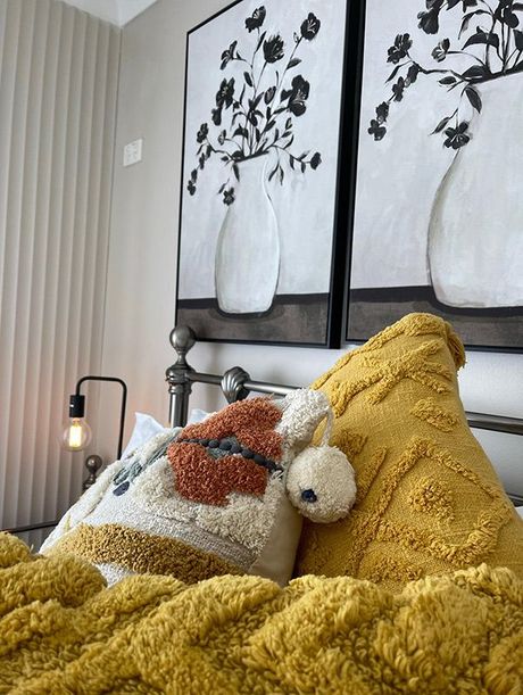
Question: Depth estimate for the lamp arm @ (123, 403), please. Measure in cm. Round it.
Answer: 279 cm

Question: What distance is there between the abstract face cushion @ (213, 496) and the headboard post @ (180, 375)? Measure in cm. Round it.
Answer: 105 cm

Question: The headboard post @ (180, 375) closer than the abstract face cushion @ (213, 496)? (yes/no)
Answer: no

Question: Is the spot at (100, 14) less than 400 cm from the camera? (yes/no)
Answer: yes

